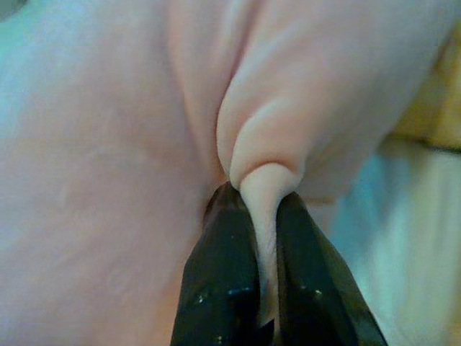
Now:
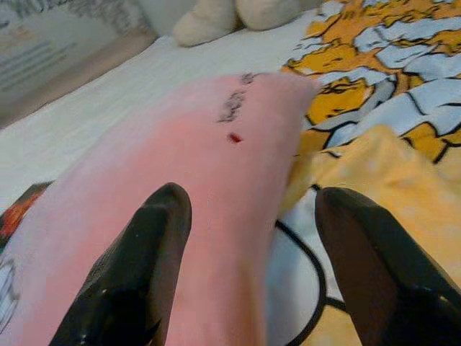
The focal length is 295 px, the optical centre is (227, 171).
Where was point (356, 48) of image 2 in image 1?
out of view
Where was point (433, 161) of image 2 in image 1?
out of view
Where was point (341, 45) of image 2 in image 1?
out of view
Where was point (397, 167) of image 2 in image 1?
out of view
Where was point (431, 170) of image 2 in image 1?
out of view
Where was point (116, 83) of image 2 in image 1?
out of view
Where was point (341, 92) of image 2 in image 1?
out of view
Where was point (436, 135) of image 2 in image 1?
out of view
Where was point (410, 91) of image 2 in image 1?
out of view
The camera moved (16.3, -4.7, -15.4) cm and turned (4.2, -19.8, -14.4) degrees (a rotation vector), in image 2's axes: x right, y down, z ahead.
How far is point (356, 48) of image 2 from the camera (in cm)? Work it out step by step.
In image 1: out of view, so can't triangulate
Estimated depth ≈ 59.4 cm
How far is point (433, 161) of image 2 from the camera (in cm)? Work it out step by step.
In image 1: out of view, so can't triangulate
Estimated depth ≈ 29.2 cm
